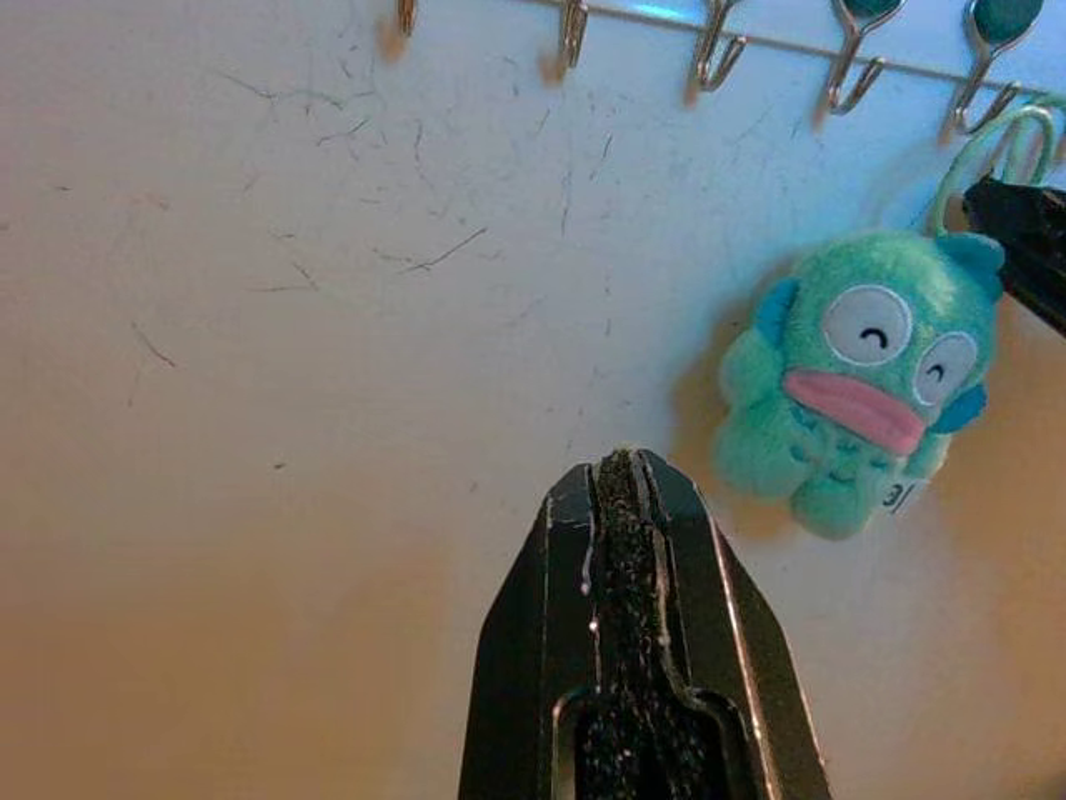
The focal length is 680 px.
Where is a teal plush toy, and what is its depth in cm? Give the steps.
Location: (853, 375)
Edges: (778, 497), (950, 235)
Apparent size = √((950 − 778)² + (497 − 235)²) = 313 px
Real size ≈ 8.9 cm
Depth = focal length × real size / apparent size = 680 × 8.9 / 313 = 19.3 cm
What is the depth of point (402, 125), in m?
0.178
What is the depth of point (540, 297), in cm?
20.5
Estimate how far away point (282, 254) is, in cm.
18.9
